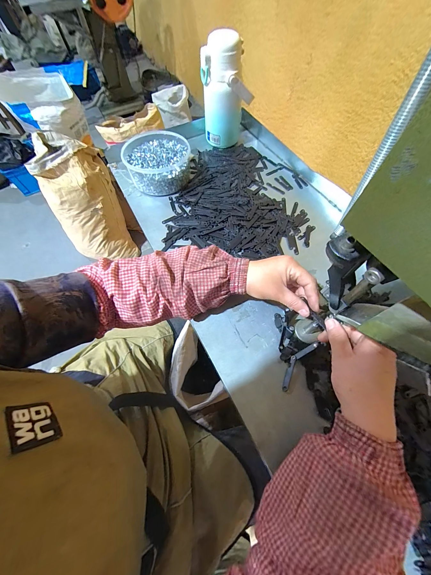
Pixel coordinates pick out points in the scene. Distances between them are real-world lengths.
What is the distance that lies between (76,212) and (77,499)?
1180 mm

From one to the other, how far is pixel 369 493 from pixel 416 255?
0.666 ft

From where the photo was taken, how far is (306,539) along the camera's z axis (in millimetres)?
193

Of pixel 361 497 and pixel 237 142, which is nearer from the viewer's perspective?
pixel 361 497

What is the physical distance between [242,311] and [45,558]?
0.311 m

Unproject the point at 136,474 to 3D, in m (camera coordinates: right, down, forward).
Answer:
(-0.092, 0.217, 0.252)

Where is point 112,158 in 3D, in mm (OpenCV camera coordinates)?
(-266, -332, 557)

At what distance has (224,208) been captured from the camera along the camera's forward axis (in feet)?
1.528

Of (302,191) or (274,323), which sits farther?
(302,191)

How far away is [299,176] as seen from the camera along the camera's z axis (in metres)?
0.533

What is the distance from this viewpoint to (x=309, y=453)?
22.8 centimetres

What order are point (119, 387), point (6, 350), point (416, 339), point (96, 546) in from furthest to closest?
point (119, 387) → point (6, 350) → point (96, 546) → point (416, 339)

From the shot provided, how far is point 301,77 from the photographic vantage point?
1.201m

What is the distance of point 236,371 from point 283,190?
16.48 inches

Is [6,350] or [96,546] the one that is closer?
[96,546]

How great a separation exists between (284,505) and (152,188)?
0.566m

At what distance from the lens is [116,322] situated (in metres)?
0.341

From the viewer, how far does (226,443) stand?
1.551ft

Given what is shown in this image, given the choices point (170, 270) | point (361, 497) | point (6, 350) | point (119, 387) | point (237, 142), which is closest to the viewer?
point (361, 497)

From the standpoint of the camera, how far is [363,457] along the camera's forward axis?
193 mm

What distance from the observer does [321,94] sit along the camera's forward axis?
113.5cm

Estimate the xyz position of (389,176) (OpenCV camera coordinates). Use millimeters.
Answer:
(94, -60, 116)

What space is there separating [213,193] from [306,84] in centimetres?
124.8
